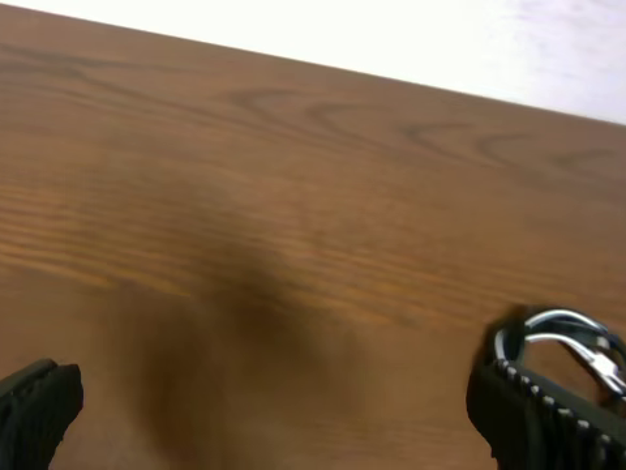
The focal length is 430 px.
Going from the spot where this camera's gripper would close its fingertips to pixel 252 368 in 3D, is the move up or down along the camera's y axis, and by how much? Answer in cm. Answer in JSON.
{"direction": "down", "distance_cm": 6.2}

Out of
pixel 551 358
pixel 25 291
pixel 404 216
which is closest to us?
pixel 25 291

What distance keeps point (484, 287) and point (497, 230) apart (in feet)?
0.26

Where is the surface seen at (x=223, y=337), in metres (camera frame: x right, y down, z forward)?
(-0.067, 0.076, 0.310)

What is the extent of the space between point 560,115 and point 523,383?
0.63 meters

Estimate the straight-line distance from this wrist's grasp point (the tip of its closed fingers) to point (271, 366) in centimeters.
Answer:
22.1

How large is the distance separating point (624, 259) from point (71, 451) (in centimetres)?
52.8

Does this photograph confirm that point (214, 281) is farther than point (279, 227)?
No

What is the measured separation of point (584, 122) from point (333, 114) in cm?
36.9

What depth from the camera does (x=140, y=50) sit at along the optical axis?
0.49m

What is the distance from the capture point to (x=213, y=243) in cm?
35.5

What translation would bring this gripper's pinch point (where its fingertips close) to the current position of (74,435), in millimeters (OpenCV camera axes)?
(-139, 91, 155)

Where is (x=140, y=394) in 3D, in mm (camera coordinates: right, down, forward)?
(-115, 107, 273)

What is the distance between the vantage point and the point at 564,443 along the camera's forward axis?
7.3cm

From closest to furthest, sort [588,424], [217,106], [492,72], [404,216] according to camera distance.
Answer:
1. [588,424]
2. [404,216]
3. [217,106]
4. [492,72]

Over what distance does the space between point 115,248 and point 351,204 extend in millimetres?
219

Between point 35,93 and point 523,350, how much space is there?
51.6 centimetres

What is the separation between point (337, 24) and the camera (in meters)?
0.51

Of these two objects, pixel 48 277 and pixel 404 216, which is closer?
pixel 48 277

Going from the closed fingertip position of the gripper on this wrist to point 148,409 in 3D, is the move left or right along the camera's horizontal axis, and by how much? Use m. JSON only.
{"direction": "left", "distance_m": 0.099}

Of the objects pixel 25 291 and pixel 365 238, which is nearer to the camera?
pixel 25 291

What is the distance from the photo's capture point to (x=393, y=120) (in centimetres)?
51.4

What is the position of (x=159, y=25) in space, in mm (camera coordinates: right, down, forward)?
(-190, -260, 508)

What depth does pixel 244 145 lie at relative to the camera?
0.43 m

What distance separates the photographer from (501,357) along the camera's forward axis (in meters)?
0.34

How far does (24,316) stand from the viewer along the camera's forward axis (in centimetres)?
28.2

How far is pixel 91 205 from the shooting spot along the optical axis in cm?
34.9
